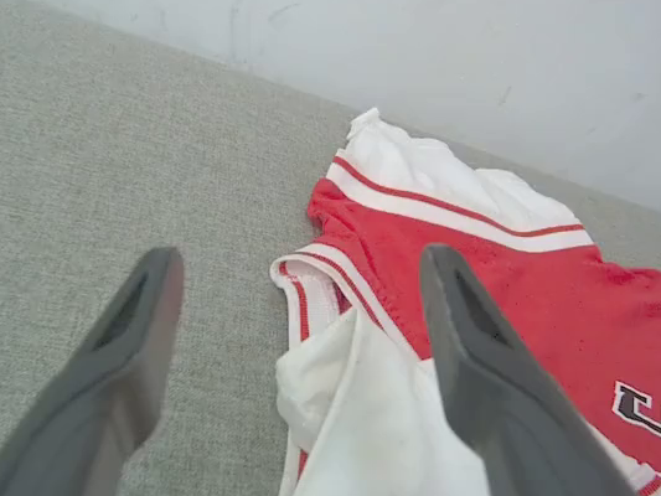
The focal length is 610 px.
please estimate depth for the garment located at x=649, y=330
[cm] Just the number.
32.0

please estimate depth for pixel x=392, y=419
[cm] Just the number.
18.5

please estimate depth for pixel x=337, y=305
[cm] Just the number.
24.4

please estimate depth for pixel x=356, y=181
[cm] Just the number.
30.1

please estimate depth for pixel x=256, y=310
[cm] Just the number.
23.6

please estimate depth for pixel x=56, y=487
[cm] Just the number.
6.6

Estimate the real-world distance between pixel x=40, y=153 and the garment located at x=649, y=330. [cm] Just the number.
30.5

